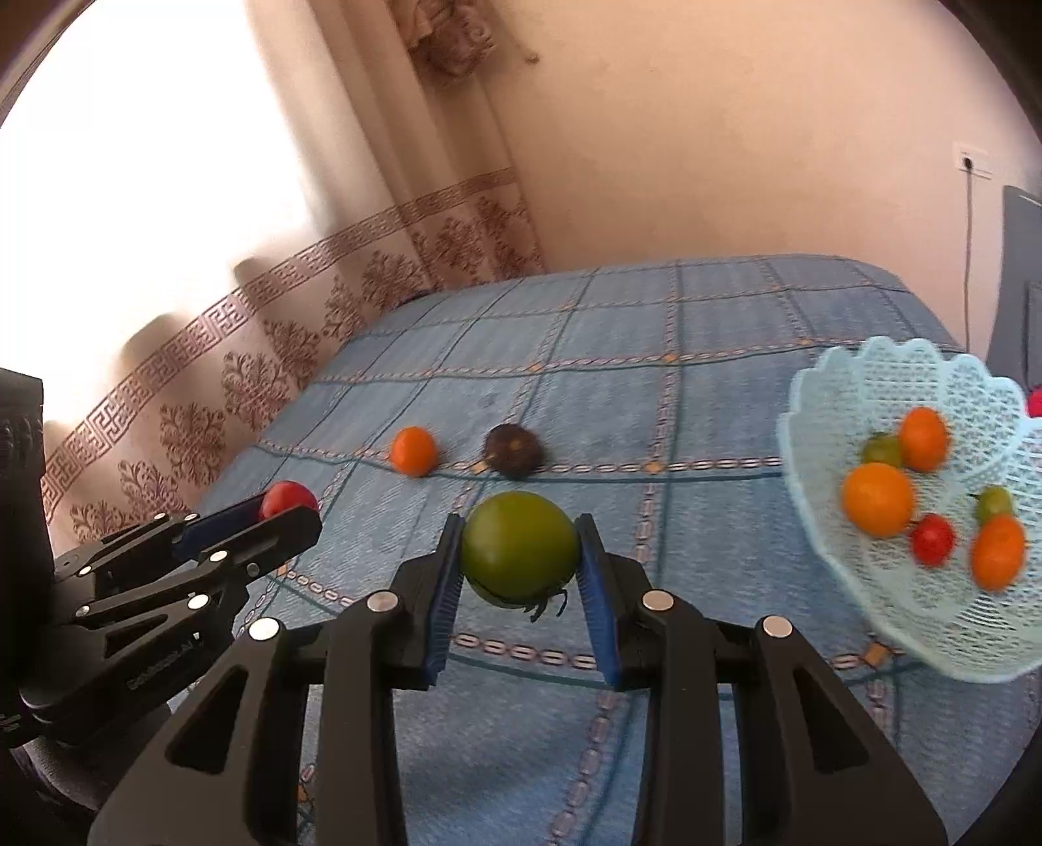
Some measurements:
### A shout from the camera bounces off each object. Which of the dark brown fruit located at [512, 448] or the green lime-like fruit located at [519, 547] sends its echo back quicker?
the green lime-like fruit

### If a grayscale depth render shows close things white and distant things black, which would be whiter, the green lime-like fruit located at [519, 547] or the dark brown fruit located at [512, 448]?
the green lime-like fruit

